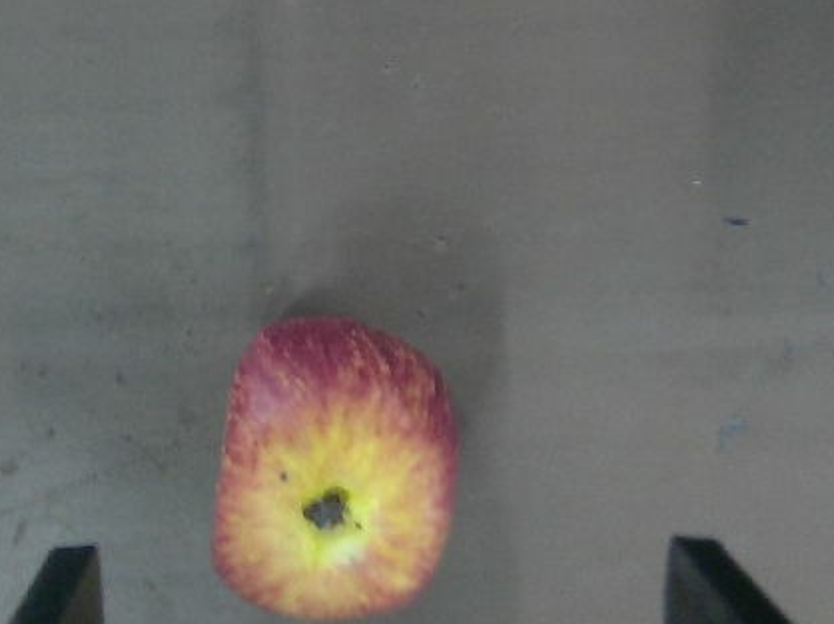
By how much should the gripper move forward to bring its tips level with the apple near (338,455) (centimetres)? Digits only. 4.5
